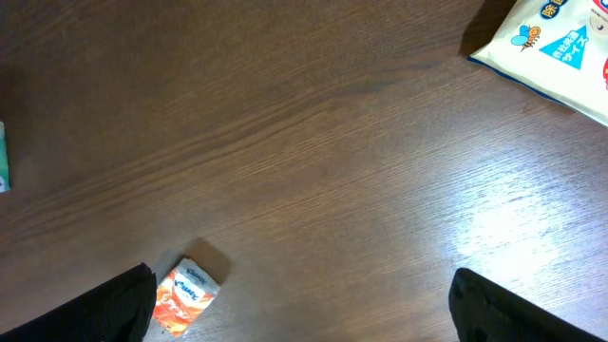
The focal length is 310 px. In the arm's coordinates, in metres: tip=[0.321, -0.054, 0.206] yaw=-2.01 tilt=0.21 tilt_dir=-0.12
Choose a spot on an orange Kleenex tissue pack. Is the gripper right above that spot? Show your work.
Orange Kleenex tissue pack: at (188, 290)
Going straight down, the gripper lands at: (316, 155)
Offset right in the picture ≈ -0.136 m
Offset up in the picture ≈ -0.150 m
Picture right, in the arm's axes = (cos(yaw), sin(yaw)) = (cos(-2.01), sin(-2.01)) = (-0.425, -0.905)
Picture up, in the arm's axes = (-sin(yaw), cos(yaw)) = (0.905, -0.425)
Move = offset right × picture right + offset up × picture up = -0.136 × (-0.425, -0.905) + (-0.150) × (0.905, -0.425) = (-0.078, 0.187) m
Goal = tip + move = (0.321, -0.054) + (-0.078, 0.187) = (0.243, 0.133) m
Distance to move = √((-0.078)² + 0.187²) = 0.203 m
Lined up (within 0.02 m)? 0.203 ≥ 0.02, so no
